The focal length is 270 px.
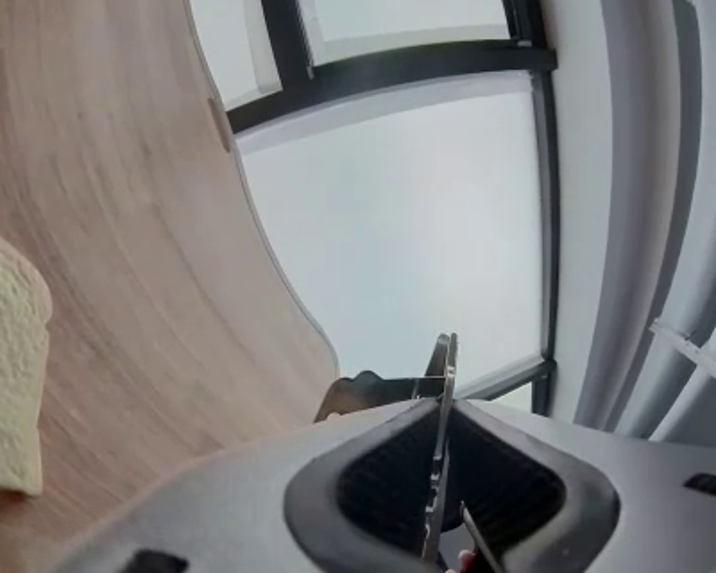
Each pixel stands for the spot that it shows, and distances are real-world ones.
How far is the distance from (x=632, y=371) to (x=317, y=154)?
185.7 centimetres

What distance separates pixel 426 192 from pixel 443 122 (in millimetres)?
266

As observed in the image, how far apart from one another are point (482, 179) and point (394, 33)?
2.051 feet

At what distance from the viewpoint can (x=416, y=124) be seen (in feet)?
2.74

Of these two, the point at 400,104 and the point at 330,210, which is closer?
the point at 400,104

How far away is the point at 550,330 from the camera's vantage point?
1295 mm

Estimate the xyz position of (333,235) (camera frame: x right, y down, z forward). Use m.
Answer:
(-0.094, -0.190, 1.027)

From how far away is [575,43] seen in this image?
19.10 inches

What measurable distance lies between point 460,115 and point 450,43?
0.841 feet

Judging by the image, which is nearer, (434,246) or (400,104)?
(400,104)

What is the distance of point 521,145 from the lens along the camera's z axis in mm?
855

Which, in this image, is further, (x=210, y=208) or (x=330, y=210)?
(x=330, y=210)

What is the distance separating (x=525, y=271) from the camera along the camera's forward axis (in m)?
1.15

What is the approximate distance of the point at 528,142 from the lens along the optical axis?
33.36 inches

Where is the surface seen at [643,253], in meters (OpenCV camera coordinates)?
(1.173, -0.127, 0.713)

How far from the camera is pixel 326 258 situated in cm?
107.2

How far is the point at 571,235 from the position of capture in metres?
0.90
